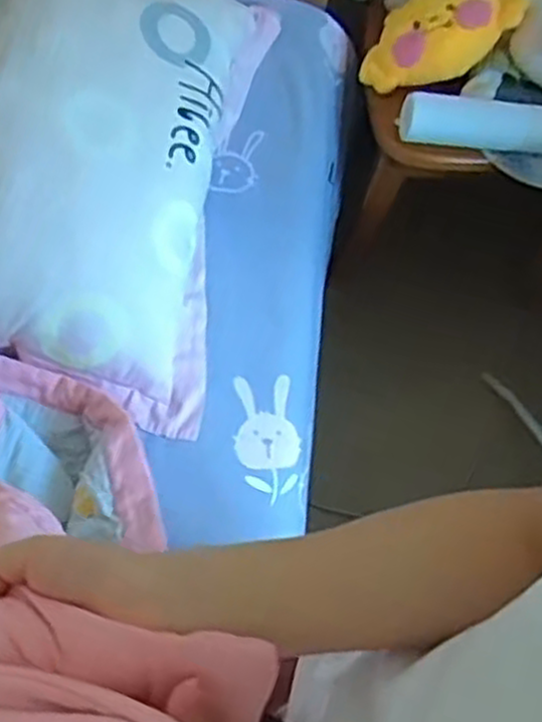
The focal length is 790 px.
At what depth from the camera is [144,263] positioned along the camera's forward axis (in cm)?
95.9

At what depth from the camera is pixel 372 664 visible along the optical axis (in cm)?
38.0

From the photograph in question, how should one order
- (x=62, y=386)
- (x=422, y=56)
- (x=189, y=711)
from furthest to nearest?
(x=422, y=56) → (x=62, y=386) → (x=189, y=711)

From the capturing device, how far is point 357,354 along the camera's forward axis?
150.1 cm

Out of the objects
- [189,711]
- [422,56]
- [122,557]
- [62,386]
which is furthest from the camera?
[422,56]

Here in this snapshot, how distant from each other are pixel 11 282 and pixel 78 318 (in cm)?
9.1

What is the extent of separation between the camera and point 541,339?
4.779ft

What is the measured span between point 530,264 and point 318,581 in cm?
109.3

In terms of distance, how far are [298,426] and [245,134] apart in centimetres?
44.4

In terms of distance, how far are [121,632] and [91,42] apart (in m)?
0.838

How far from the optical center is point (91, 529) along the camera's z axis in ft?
2.567

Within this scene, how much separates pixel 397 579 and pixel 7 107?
2.566ft

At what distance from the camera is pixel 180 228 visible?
98.0 centimetres

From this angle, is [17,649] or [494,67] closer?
[17,649]

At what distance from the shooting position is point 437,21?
1195 millimetres

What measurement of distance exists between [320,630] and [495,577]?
8.7 cm

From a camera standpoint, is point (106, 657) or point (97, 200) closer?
point (106, 657)

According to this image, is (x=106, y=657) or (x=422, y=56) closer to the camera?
(x=106, y=657)

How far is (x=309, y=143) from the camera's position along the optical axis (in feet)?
3.986

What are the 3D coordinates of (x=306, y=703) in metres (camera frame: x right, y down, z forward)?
(0.019, 0.214, 0.495)

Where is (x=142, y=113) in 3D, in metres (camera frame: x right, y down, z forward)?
(-0.164, -0.307, 0.974)

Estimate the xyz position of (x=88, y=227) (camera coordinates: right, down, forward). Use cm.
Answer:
(-22.5, -16.3, 94.5)

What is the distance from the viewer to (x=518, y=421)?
152.6 cm
